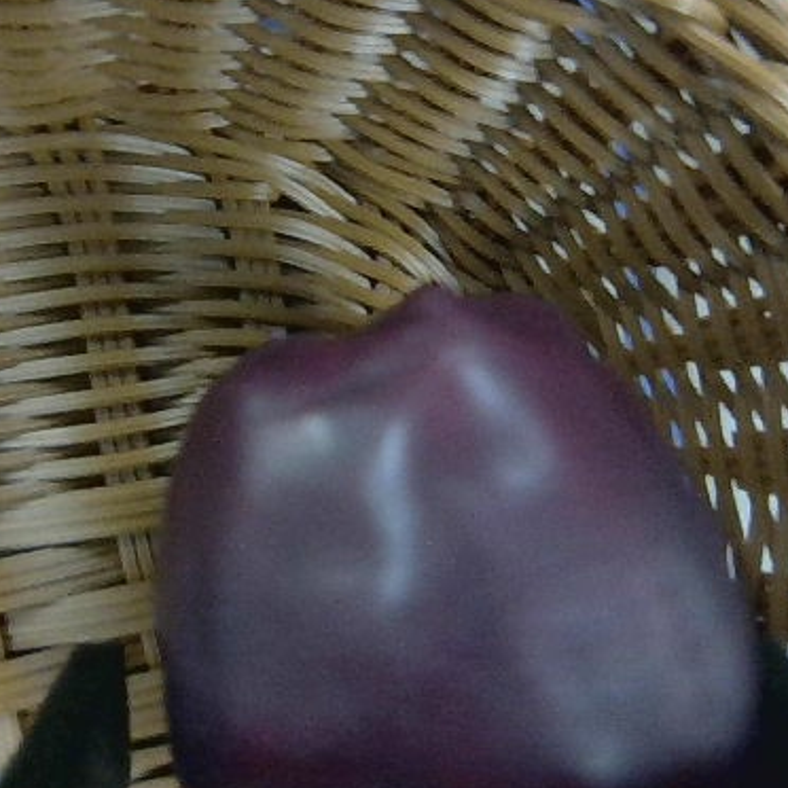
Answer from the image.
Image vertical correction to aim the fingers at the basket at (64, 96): up
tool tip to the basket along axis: 0.6 inches
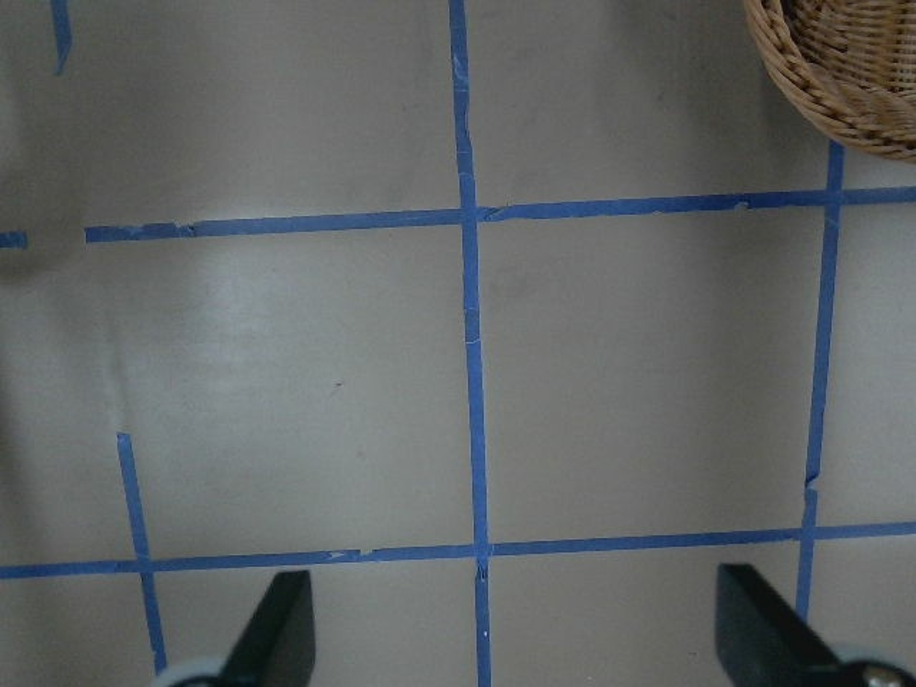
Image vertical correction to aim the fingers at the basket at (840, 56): up
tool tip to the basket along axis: 10.0 inches
